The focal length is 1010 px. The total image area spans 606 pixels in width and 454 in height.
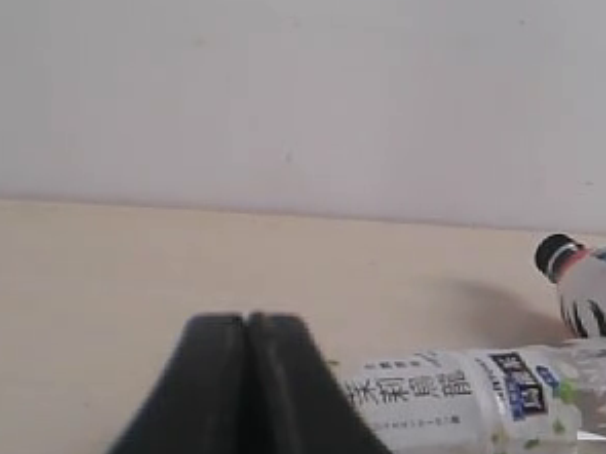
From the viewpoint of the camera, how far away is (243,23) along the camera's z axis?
2.176 feet

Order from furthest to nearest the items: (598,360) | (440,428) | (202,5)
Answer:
(202,5) > (598,360) > (440,428)

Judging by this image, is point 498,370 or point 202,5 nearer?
point 498,370

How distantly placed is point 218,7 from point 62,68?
11.0 centimetres

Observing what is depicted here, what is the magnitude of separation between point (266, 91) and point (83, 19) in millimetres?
137

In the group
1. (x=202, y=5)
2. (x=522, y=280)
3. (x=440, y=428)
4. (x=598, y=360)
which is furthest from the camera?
(x=522, y=280)

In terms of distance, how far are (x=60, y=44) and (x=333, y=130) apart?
0.204 meters

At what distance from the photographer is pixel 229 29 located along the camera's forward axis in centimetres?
66.3

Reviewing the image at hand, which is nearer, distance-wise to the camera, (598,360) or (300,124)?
(598,360)

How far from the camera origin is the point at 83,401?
50.5cm

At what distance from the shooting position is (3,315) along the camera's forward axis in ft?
1.825

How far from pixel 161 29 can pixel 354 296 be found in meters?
0.214

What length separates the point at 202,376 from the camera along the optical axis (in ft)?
0.327

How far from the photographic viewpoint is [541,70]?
2.446 ft

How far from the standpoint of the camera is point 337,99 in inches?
28.04

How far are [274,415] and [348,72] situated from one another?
0.623 metres

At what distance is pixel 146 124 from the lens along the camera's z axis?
2.244ft

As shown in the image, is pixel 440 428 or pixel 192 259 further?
pixel 192 259

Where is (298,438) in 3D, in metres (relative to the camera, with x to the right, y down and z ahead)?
(0.000, 0.018, 0.090)

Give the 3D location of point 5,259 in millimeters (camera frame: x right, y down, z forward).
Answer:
(-181, 20, 611)

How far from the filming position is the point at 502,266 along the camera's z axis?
2.450 ft

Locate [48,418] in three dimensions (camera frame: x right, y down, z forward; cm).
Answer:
(-12.1, 9.0, 48.9)
